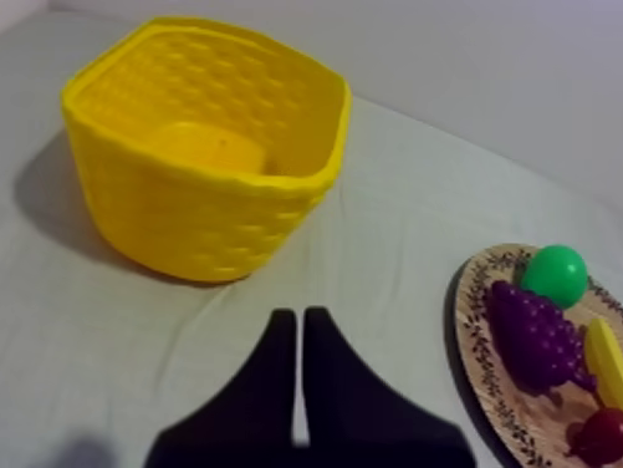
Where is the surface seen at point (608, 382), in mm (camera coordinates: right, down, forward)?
(302, 149, 403)

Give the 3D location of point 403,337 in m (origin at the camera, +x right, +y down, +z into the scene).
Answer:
(0.077, 0.086, 0.391)

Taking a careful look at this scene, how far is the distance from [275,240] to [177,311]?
3.49 inches

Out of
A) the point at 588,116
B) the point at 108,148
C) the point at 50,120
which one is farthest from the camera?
the point at 588,116

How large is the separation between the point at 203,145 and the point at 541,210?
0.50 m

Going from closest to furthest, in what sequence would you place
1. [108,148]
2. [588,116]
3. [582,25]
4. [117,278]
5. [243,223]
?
[108,148]
[243,223]
[117,278]
[582,25]
[588,116]

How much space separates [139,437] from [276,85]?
349mm

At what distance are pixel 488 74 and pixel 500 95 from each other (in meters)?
0.04

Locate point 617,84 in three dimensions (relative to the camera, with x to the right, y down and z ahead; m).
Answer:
(0.506, -0.246, 0.648)

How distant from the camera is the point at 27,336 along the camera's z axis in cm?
27.5

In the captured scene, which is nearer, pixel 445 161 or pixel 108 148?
pixel 108 148

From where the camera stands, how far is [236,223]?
299 mm

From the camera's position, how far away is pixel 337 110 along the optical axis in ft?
1.27

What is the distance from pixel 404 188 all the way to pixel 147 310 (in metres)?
0.35

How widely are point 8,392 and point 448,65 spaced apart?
0.67 m

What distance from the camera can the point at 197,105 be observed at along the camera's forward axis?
18.88 inches

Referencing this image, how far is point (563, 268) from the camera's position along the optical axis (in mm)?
449

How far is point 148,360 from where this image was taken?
0.30m

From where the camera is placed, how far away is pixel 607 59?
2.047 ft

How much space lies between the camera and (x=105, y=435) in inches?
9.79

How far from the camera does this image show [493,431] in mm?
342

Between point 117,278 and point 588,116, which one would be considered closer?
point 117,278
